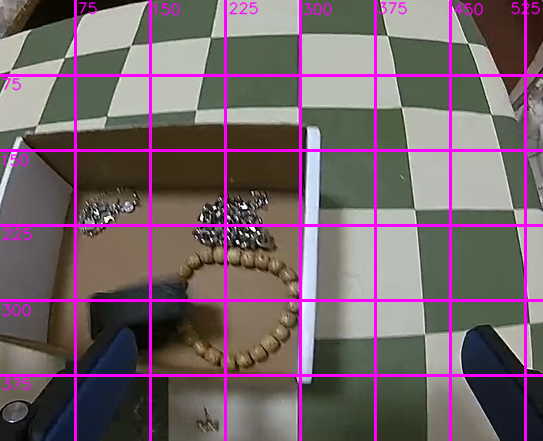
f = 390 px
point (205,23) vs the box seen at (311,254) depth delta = 15 centimetres.
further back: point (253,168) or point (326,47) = Point (326,47).
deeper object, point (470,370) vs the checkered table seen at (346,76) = The checkered table seen at (346,76).
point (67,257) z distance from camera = 24 centimetres.
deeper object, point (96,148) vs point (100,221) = Point (100,221).
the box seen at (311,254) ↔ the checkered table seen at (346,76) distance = 17 centimetres.
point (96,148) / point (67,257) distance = 8 centimetres.
